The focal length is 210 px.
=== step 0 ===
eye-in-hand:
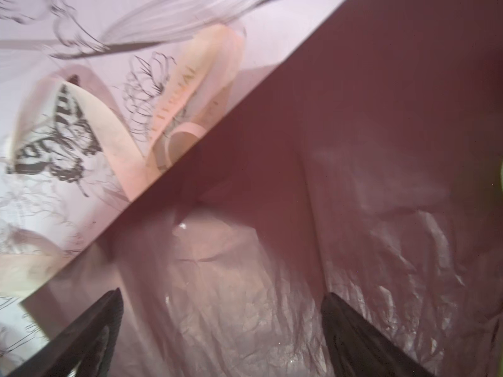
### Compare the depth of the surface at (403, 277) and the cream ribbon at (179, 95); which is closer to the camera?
the cream ribbon at (179, 95)

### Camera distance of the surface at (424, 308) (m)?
0.219 m

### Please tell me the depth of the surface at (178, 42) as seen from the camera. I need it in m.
0.158 m

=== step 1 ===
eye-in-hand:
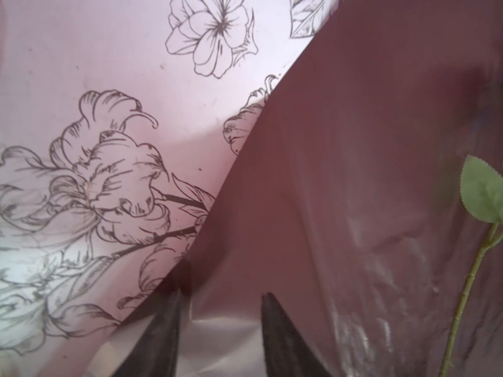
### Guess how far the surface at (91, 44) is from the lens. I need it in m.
0.093 m

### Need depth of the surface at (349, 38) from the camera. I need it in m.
0.161 m

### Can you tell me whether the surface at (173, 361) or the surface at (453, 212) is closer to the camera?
the surface at (173, 361)

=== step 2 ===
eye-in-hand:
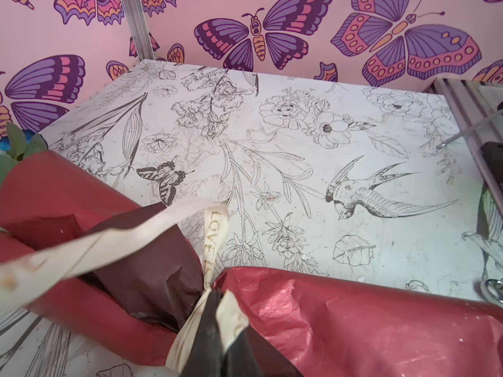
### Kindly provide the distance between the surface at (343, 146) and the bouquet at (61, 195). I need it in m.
0.371 m

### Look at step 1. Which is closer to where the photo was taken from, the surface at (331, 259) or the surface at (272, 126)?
the surface at (272, 126)

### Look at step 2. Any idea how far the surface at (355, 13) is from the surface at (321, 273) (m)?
0.485 m

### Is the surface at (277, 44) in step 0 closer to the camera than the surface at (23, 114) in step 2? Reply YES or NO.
YES

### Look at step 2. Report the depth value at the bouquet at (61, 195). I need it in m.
0.162 m

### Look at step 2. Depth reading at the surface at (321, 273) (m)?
0.233 m

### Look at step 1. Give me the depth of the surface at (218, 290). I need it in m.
0.140 m

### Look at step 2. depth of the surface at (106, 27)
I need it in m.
0.474 m

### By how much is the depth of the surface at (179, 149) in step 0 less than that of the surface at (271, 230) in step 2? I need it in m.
0.093 m

